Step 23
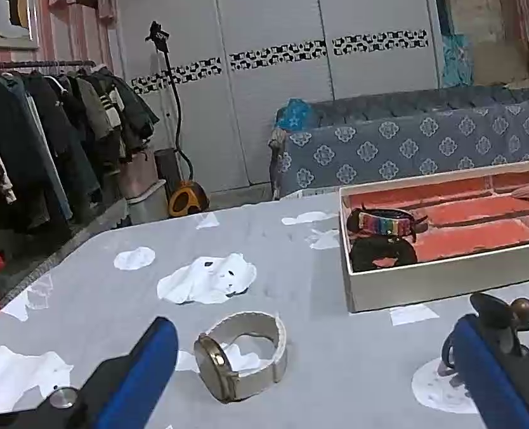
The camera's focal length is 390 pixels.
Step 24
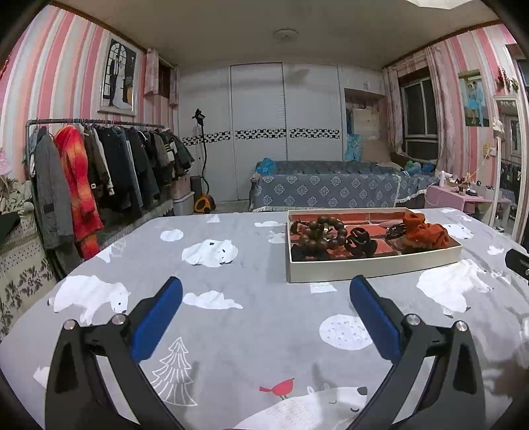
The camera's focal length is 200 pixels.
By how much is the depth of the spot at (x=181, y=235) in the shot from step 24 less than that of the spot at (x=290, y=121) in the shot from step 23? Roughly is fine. 232 cm.
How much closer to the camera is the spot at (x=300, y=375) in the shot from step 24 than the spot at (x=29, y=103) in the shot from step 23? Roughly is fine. 137 cm.
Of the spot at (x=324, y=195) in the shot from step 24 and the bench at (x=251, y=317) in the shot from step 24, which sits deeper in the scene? The spot at (x=324, y=195) in the shot from step 24.
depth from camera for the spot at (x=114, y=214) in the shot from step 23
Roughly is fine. Roughly 245 cm.
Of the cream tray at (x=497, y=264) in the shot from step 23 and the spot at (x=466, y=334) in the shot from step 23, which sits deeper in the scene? The cream tray at (x=497, y=264) in the shot from step 23.
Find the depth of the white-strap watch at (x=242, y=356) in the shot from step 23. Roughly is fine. Roughly 27 cm.
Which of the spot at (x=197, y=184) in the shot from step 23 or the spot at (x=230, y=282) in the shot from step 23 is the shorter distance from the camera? The spot at (x=230, y=282) in the shot from step 23.
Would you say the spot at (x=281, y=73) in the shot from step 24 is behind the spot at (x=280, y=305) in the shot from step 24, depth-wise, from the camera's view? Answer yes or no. Yes.
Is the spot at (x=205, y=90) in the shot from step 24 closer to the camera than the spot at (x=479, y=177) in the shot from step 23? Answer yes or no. No.
